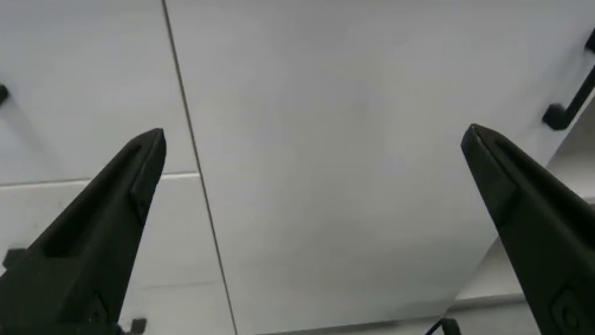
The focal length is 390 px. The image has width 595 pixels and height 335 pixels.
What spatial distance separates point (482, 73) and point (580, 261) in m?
0.293

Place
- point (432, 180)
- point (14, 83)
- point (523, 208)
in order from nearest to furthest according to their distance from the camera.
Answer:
point (523, 208) → point (14, 83) → point (432, 180)

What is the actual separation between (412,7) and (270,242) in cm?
31.0

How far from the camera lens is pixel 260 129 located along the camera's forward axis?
350 mm

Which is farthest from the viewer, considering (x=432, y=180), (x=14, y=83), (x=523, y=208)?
(x=432, y=180)

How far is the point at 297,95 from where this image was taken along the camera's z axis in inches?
12.94

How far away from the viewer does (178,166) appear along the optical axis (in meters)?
0.370

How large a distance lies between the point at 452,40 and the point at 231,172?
0.758 feet

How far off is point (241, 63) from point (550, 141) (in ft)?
1.103

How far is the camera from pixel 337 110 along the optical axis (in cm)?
34.5

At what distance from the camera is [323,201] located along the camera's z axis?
1.423 ft

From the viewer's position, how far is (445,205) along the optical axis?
46.7 centimetres

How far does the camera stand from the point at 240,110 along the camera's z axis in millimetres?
332

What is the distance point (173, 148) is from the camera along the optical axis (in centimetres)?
35.4

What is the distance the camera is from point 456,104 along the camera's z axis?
0.359 m

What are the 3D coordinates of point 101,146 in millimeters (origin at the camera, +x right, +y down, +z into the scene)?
(-178, -19, 343)

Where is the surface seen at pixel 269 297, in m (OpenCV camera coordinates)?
(-0.044, 0.197, 0.582)

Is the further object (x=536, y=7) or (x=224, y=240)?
(x=224, y=240)

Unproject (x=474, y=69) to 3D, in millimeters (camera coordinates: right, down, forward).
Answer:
(153, -85, 333)

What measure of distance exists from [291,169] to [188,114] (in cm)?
11.8

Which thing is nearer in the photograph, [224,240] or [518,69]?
[518,69]

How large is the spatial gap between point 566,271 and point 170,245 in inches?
17.08

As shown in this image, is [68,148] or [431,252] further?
[431,252]
